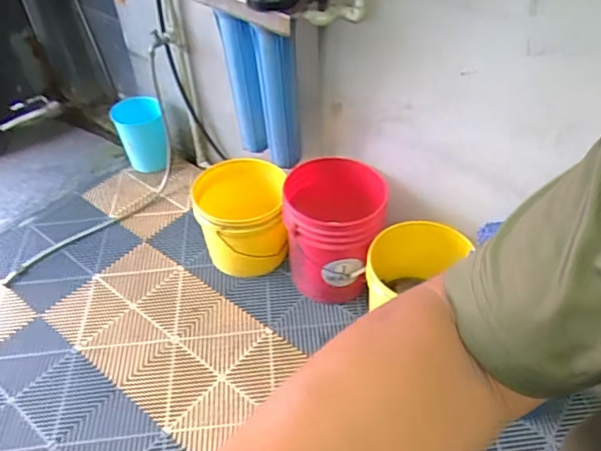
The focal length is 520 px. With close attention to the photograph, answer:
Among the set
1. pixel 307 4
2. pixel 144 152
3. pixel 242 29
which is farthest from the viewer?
pixel 144 152

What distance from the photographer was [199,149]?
7.340ft

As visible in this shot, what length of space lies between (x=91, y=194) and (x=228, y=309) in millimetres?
857

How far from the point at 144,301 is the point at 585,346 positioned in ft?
5.36

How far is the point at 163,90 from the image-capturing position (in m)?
2.11

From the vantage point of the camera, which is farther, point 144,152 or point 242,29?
point 144,152

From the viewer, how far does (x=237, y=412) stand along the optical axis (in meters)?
1.43

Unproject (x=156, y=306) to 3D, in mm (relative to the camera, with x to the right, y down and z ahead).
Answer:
(-460, 262, 1696)

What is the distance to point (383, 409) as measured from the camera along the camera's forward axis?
0.770 ft

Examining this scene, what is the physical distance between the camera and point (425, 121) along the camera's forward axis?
1263 mm

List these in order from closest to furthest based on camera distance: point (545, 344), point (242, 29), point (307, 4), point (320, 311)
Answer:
point (545, 344), point (307, 4), point (242, 29), point (320, 311)

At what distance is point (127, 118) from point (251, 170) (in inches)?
27.65

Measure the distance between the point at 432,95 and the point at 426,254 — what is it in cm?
45.3

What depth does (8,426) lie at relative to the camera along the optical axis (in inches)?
55.91

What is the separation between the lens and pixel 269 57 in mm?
1464

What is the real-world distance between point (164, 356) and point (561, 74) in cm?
127.7

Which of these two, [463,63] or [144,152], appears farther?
[144,152]

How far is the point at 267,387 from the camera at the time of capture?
146.9 cm

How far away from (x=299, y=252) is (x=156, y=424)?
59.3 cm

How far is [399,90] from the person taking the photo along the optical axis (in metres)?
1.32

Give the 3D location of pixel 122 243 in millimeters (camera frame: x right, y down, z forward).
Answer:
(-640, 65, 1917)

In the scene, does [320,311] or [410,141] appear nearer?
[410,141]

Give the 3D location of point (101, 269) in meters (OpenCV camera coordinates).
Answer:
(-0.685, 0.152, 1.837)
